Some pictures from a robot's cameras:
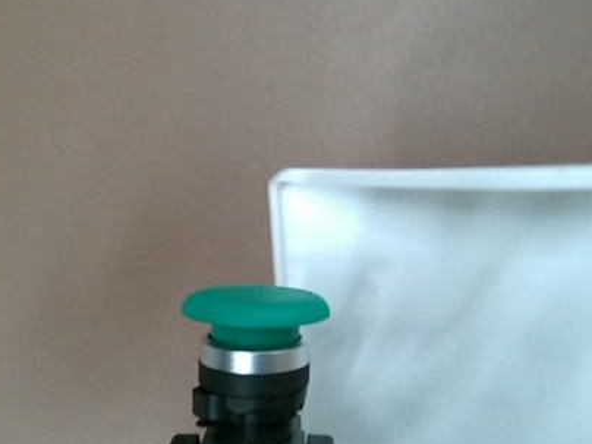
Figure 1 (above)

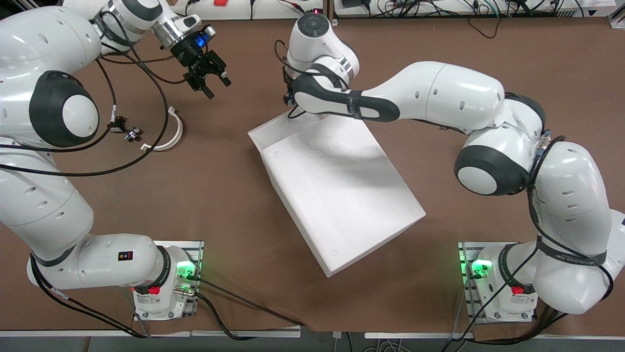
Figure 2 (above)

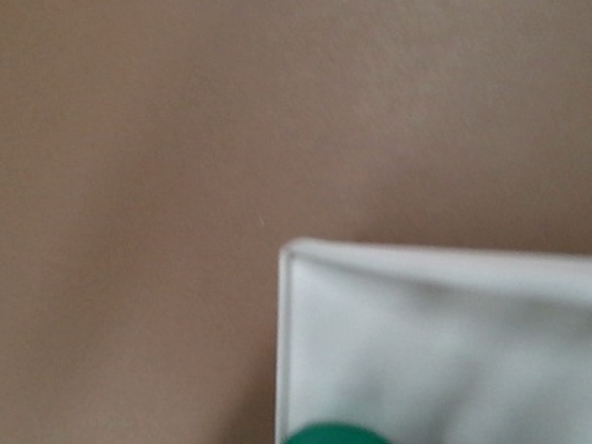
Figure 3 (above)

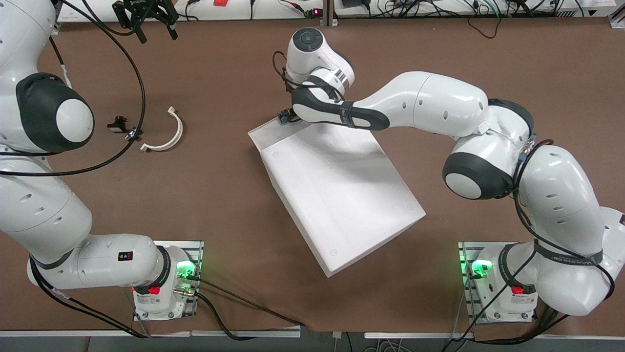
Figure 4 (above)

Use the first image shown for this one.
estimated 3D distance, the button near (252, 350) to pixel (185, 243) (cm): 17.3
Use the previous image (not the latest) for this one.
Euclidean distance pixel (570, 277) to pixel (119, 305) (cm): 20.1
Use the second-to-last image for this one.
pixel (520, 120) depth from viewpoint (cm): 23.3
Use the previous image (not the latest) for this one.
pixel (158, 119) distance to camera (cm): 26.5
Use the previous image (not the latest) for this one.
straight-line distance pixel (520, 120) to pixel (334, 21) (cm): 8.7
